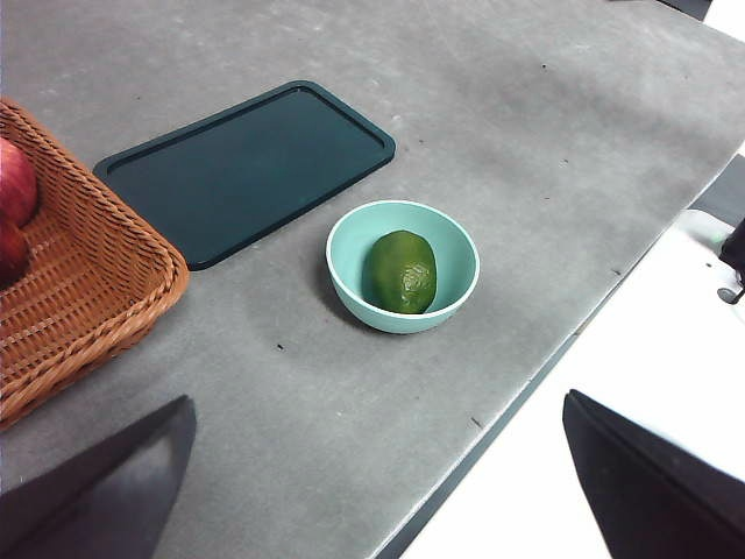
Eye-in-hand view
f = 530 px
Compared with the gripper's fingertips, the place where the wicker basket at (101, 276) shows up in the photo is higher.
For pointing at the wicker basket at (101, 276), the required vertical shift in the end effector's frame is down.
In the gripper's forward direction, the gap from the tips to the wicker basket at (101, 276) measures 28.6 centimetres.
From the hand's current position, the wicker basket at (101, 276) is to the left.
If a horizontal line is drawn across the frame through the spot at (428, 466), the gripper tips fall above it.
